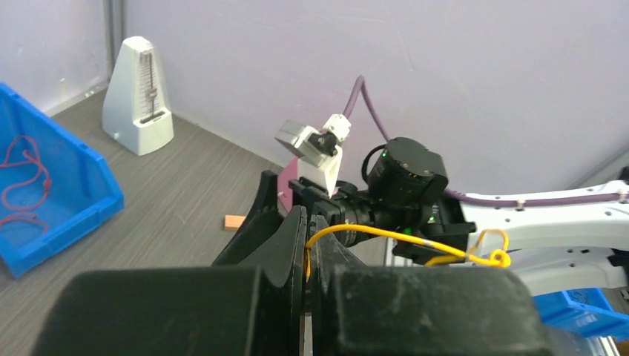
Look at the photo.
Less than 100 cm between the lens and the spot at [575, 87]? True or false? True
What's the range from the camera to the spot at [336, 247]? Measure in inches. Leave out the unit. 3.8
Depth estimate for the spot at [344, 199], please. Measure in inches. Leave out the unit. 13.3
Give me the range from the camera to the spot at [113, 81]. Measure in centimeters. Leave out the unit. 55.4
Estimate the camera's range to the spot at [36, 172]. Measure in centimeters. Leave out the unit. 50.1
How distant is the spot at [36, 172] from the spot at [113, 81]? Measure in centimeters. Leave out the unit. 18.9
